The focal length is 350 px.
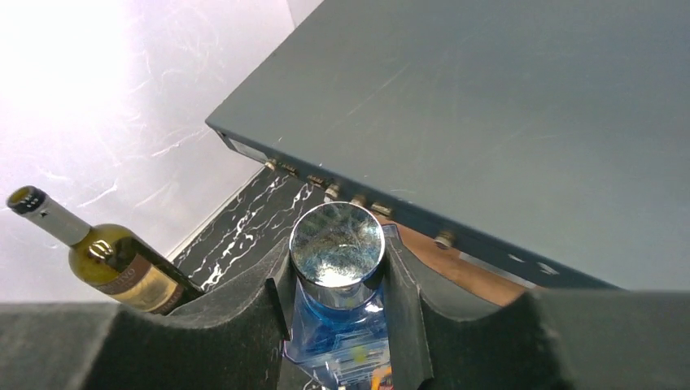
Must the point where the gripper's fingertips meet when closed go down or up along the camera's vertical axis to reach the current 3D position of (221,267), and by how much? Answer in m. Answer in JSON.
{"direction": "down", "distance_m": 0.098}

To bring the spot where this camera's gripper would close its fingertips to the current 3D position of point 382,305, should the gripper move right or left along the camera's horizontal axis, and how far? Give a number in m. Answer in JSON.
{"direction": "right", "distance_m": 0.022}

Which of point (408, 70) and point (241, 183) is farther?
point (241, 183)

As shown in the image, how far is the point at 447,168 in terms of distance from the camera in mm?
227

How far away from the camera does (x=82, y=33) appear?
1.497 ft

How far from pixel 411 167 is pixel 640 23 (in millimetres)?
198

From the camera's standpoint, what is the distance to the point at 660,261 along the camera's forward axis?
0.546ft

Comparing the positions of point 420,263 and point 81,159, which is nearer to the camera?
point 420,263

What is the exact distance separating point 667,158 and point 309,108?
0.781 feet

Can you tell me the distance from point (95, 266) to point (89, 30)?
1.024 ft

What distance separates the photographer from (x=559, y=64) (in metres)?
0.249

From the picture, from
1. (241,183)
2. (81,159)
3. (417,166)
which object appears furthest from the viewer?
(241,183)

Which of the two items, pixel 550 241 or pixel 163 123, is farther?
pixel 163 123

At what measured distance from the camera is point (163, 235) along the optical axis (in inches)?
26.19

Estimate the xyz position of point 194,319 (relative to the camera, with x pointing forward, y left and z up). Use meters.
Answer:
(0.063, 0.027, -0.022)

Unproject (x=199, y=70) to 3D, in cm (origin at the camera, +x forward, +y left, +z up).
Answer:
(59.7, 24.9, 21.9)

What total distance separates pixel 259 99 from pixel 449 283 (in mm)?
276

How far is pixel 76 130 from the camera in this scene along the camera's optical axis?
1.615 feet

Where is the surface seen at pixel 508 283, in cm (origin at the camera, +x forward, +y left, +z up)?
(46.1, -21.4, -11.2)

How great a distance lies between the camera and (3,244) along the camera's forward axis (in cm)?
47.8

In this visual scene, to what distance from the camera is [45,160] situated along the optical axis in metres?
0.478

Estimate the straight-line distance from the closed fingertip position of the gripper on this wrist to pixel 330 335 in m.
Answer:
0.038

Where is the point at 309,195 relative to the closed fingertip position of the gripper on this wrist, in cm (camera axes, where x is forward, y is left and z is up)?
(49.9, 5.8, 2.4)

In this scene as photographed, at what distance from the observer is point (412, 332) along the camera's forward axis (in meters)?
0.078

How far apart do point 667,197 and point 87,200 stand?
26.32 inches

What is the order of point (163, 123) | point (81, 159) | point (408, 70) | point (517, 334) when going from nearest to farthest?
point (517, 334) < point (408, 70) < point (81, 159) < point (163, 123)

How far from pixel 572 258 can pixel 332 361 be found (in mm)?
130
